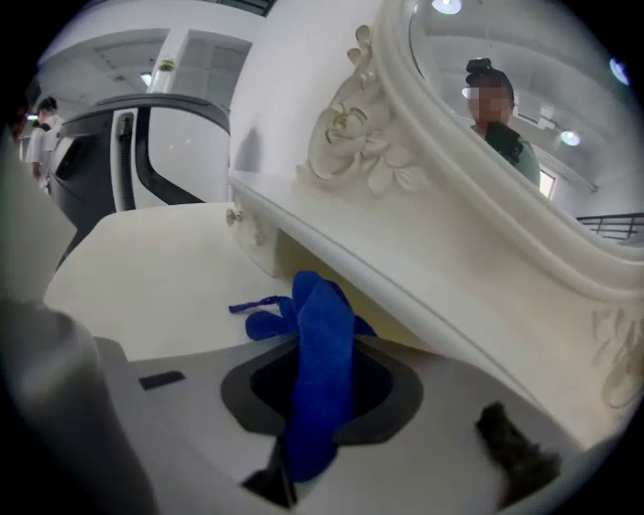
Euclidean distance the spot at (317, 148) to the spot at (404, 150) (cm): 14.3
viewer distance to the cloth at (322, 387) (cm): 6.5
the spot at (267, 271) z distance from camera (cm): 17.3
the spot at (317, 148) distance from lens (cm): 22.0
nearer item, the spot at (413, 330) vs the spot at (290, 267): spot at (413, 330)
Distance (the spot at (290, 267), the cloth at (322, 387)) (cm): 12.2
